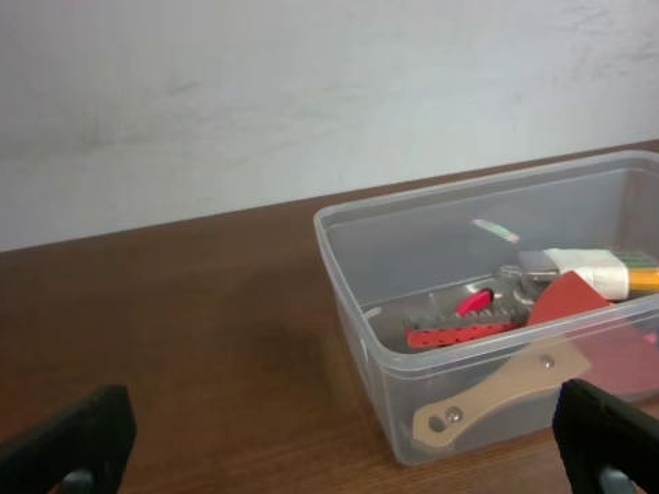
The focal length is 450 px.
<question>How should I move, left or right, to get my gripper in line with the container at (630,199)?</question>
<answer>Right.</answer>
<question>By how much should the gripper move forward to bring its tips level with the pale wooden handle at (548,362)?</question>
<answer>11.1 centimeters.</answer>
<question>Sideways adjustment for the pale wooden handle at (548,362)?</question>
<answer>10.5 centimeters to the right.</answer>
